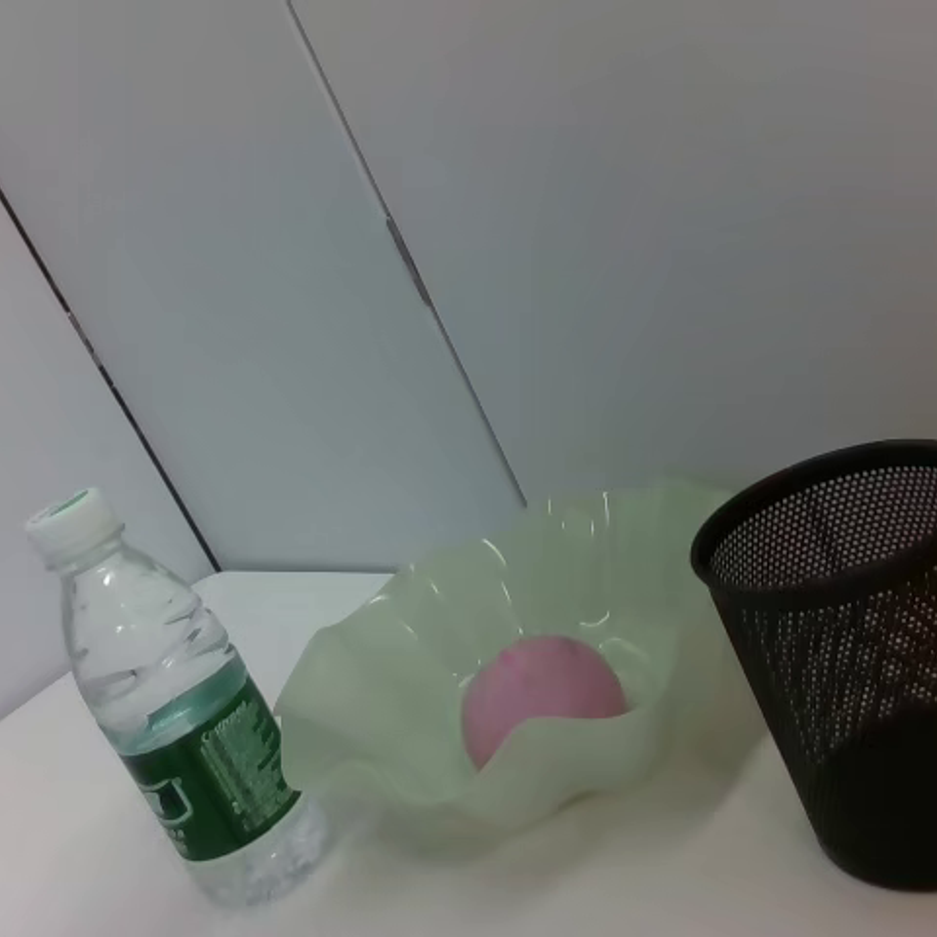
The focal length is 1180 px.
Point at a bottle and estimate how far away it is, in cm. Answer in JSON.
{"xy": [170, 693], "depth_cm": 45.2}
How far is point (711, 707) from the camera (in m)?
0.442
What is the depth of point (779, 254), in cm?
44.2
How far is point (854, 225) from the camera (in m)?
0.416
